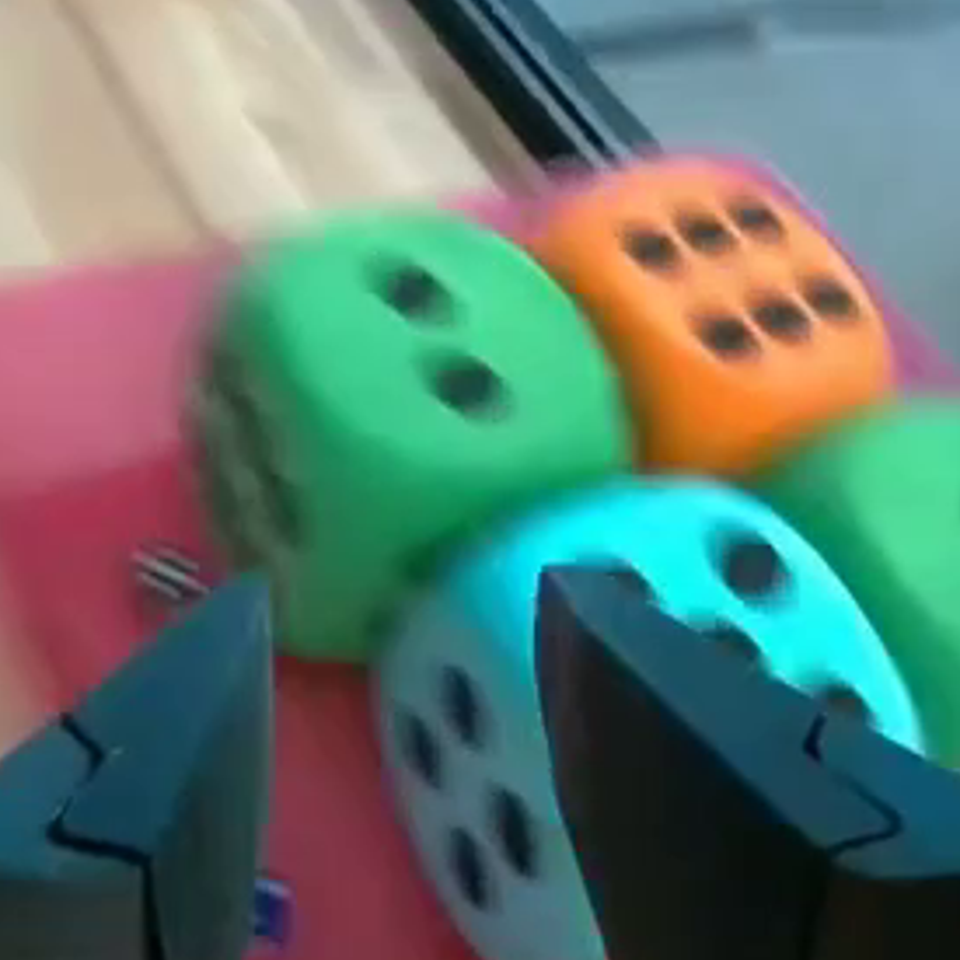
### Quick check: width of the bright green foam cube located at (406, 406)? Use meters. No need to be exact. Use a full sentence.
The true width of the bright green foam cube located at (406, 406) is 0.10 metres.

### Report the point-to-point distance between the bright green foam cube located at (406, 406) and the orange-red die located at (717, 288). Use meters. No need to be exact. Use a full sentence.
The bright green foam cube located at (406, 406) and the orange-red die located at (717, 288) sit about 0.09 metres from each other.

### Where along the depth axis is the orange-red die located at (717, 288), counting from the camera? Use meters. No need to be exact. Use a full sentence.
Seen from the camera, the orange-red die located at (717, 288) lies at a depth of 0.27 metres.

